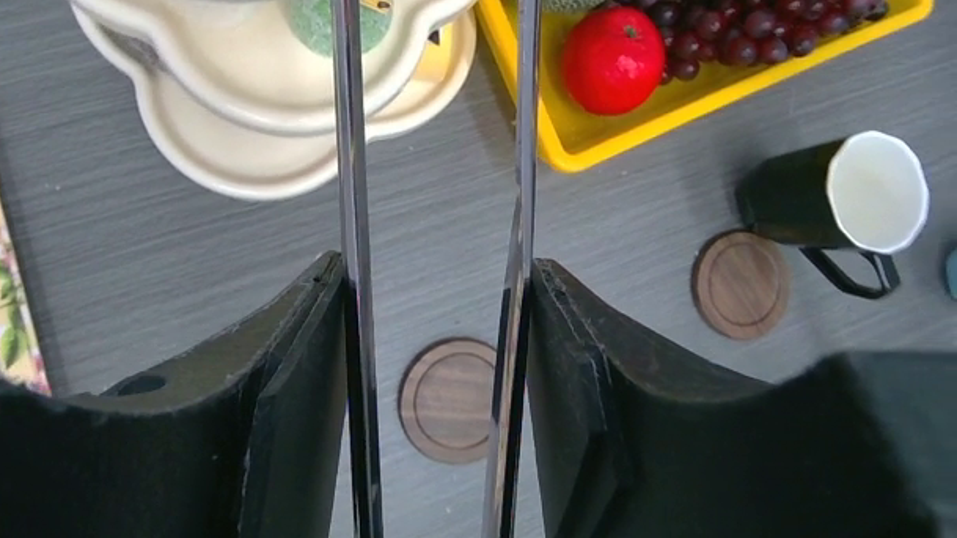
| lateral correction for the yellow fruit tray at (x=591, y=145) | right |
| lateral correction for the black mug | right |
| forward distance from the fingertips along the gripper's axis to the black mug (metres) | 0.199 |
| tool tip to the yellow fruit tray along axis (metres) | 0.227 |
